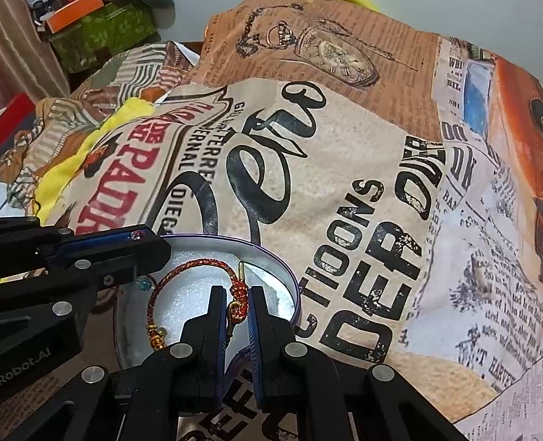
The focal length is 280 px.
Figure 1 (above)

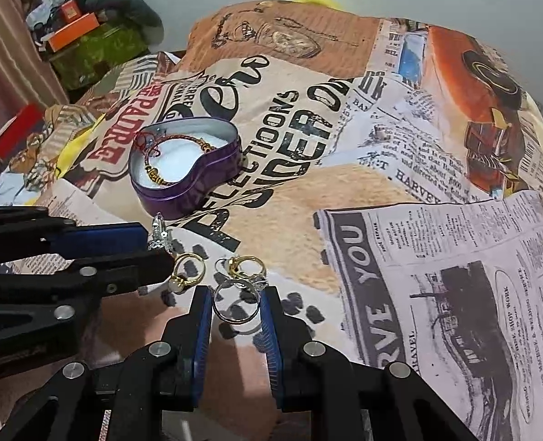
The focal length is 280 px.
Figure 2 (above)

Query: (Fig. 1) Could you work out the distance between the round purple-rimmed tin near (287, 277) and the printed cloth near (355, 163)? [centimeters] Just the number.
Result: 11.8
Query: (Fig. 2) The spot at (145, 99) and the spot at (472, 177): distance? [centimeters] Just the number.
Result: 39.7
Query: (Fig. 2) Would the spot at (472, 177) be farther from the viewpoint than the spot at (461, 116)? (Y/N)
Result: N
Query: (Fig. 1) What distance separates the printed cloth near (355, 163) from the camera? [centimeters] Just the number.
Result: 21.5
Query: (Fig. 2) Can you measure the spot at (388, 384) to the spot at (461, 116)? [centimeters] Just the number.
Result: 47.8
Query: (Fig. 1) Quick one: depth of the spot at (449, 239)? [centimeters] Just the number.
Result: 18.8
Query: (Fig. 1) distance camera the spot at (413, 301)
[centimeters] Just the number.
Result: 16.6
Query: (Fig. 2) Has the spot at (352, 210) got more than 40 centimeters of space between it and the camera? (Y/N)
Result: N
